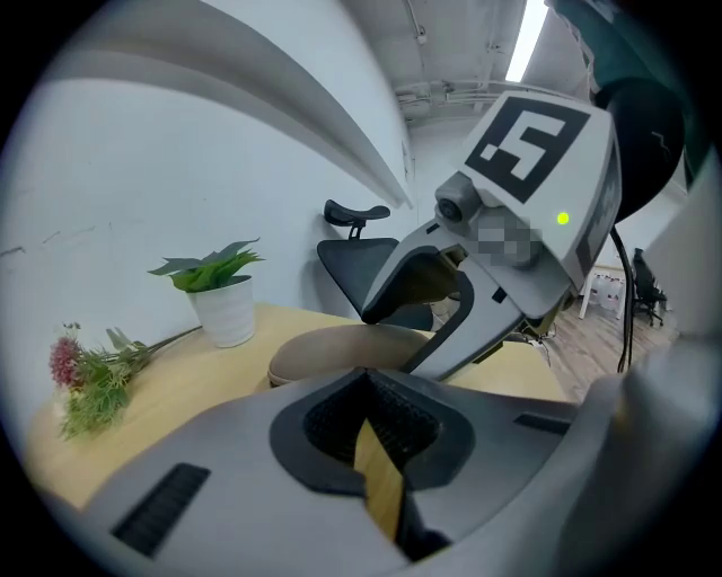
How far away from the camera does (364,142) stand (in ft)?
2.538

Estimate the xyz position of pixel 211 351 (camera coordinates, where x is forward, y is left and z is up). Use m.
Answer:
(0.201, 0.229, -0.102)

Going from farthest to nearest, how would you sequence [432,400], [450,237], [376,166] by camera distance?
1. [376,166]
2. [450,237]
3. [432,400]

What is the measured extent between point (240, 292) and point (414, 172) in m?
3.097

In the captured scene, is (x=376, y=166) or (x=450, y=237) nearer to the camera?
(x=450, y=237)

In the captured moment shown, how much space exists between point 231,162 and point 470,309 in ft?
1.890

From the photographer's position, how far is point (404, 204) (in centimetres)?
225.7

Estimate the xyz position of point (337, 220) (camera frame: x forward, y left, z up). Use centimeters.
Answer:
(73.5, 10.3, 29.5)

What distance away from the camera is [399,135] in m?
1.598

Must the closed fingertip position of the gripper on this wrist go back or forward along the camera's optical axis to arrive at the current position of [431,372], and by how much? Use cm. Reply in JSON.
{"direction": "back", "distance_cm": 3.2}

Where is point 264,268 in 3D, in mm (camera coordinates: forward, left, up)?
(477, 294, 50)

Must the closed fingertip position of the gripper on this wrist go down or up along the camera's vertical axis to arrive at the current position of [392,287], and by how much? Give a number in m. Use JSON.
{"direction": "up", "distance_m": 0.051}

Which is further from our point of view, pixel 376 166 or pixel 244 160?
pixel 376 166

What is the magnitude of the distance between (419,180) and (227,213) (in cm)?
293.7

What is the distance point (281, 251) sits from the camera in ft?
1.750

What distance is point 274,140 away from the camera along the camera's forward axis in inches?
16.75

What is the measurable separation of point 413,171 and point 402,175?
1.001 metres

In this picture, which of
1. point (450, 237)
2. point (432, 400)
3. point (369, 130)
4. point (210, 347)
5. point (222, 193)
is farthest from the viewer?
point (369, 130)

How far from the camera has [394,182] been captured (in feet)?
4.736

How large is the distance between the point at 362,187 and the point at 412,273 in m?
1.171

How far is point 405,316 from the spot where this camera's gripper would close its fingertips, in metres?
0.619

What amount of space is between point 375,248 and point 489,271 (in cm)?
78.7

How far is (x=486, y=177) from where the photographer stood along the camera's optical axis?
61mm

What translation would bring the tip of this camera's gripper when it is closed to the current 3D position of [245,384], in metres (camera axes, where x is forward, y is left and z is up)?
(0.045, 0.140, -0.061)

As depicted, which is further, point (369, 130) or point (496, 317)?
point (369, 130)

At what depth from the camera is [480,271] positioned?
8.2cm

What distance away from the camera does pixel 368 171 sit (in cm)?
116.3
